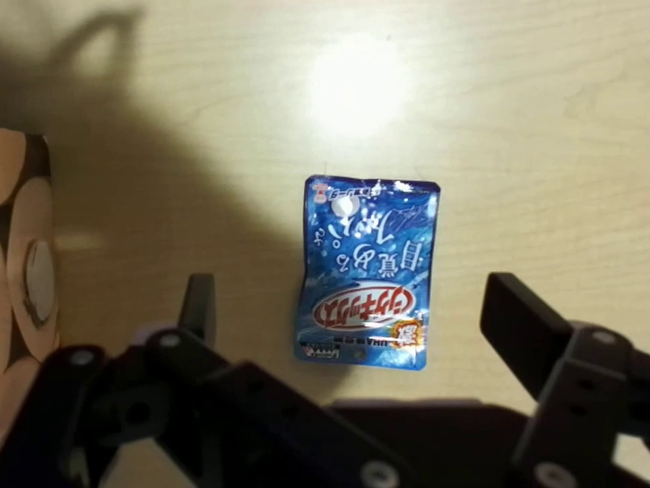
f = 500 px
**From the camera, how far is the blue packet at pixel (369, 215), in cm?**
30.8 cm, roughly.

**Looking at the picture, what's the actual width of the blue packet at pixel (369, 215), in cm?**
Around 7.9 cm, I'd say.

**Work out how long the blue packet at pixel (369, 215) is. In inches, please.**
About 4.7 in.

